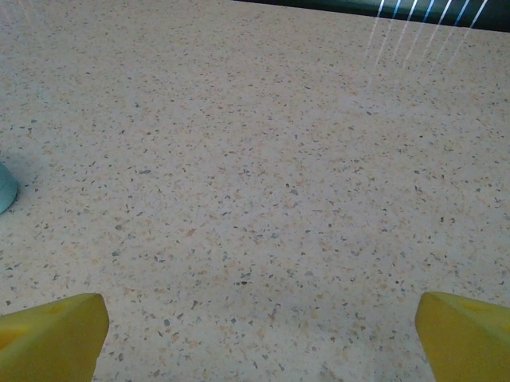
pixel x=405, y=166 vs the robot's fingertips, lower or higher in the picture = Higher
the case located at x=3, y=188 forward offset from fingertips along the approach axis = 9.5 cm
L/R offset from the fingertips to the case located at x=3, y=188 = Left by 15.0 cm
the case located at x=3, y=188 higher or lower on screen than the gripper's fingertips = Higher
